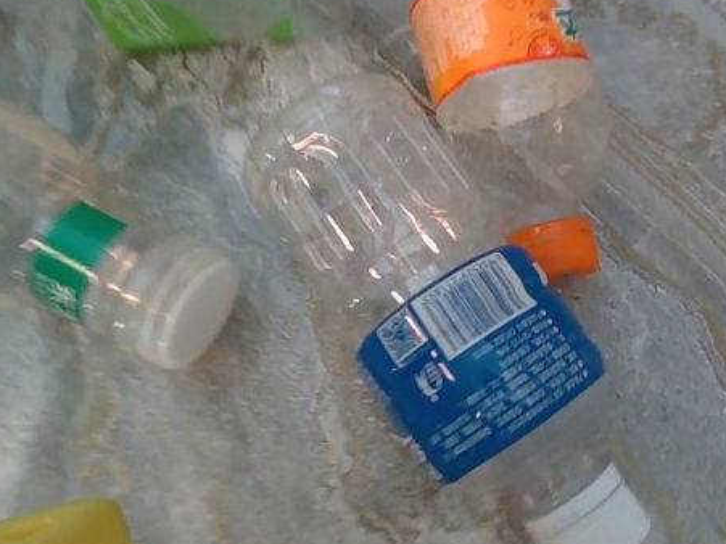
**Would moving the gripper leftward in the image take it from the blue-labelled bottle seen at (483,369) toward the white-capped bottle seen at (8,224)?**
yes

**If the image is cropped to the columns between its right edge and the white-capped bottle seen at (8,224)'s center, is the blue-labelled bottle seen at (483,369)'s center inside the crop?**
yes

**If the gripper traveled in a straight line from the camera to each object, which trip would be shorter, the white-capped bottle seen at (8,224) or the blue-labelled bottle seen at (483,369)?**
the blue-labelled bottle

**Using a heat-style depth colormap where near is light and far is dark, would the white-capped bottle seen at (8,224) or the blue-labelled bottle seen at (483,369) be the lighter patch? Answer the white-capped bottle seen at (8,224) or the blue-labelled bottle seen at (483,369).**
the blue-labelled bottle

